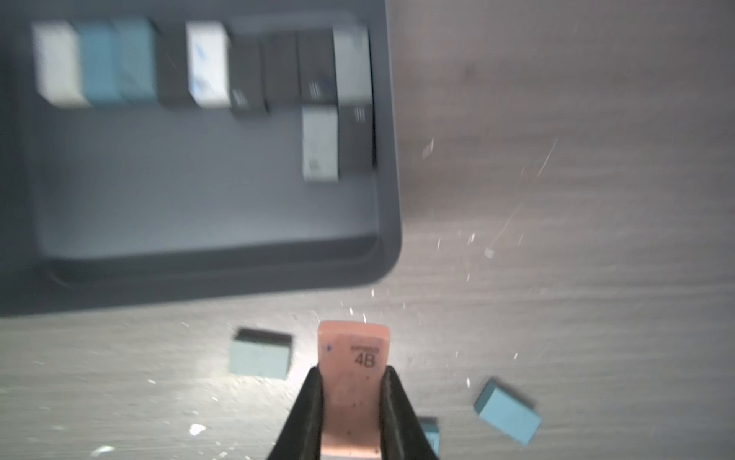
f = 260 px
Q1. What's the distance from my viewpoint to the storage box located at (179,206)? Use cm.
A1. 19.2cm

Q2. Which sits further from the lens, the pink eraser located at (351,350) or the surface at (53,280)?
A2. the surface at (53,280)

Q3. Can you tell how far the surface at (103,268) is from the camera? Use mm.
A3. 195mm

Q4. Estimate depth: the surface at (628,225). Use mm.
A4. 198mm

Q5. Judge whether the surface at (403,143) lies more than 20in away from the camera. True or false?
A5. false

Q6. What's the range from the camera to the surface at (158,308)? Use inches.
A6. 7.8in

